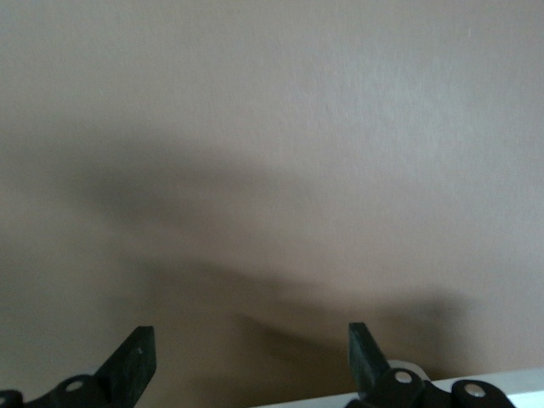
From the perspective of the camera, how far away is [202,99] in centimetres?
17.6

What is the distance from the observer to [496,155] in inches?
7.36

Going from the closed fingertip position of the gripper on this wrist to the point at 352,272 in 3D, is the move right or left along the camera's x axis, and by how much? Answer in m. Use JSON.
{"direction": "right", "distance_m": 0.057}

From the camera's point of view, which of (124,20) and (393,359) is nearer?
(124,20)

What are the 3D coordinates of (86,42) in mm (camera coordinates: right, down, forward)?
(-98, -85, 169)

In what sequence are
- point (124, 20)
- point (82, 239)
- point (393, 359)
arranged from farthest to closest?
point (393, 359) > point (82, 239) > point (124, 20)

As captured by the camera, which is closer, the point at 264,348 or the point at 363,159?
the point at 363,159

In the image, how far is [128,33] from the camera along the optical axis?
0.169 metres

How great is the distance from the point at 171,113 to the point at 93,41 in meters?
0.053

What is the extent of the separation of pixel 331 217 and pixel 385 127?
0.059 meters

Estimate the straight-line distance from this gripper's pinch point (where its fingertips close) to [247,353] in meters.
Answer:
0.055

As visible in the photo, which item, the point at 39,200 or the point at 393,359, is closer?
the point at 39,200

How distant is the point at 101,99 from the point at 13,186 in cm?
7.2

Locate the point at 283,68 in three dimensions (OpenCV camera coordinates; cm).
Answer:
(0.5, -7.4, 17.4)

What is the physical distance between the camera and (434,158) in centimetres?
18.6

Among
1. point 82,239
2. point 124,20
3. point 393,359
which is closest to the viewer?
point 124,20

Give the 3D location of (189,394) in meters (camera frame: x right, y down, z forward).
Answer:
(-0.056, 0.123, 0.215)

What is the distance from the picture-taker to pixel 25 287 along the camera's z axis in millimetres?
196

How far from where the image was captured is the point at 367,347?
0.412 ft

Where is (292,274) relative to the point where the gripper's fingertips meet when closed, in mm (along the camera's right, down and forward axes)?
(21, -22, 35)

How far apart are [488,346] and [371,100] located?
0.175 metres

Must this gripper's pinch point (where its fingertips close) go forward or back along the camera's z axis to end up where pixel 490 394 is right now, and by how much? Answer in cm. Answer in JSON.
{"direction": "back", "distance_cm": 7.2}

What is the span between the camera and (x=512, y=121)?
0.601 feet

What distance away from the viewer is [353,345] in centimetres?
14.1

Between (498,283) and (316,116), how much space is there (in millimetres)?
154

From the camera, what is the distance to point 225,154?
0.600ft

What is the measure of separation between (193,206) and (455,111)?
0.156 m
